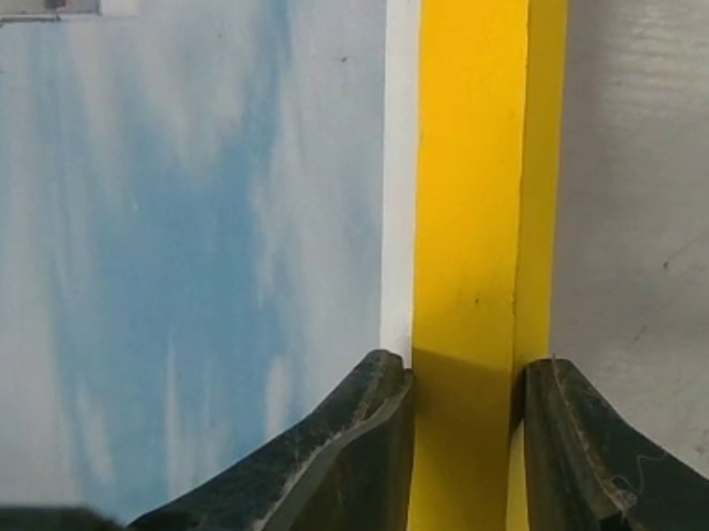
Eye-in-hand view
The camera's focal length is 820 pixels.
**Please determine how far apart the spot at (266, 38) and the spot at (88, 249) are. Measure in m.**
0.086 m

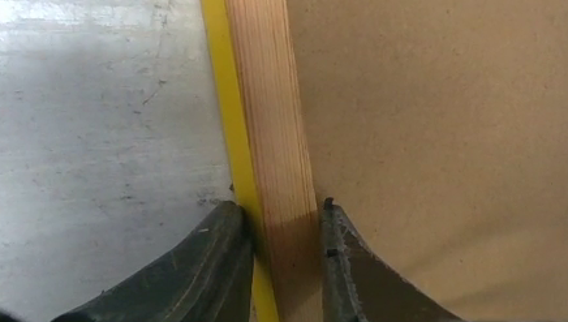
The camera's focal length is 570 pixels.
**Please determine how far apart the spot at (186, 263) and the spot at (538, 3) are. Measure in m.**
0.142 m

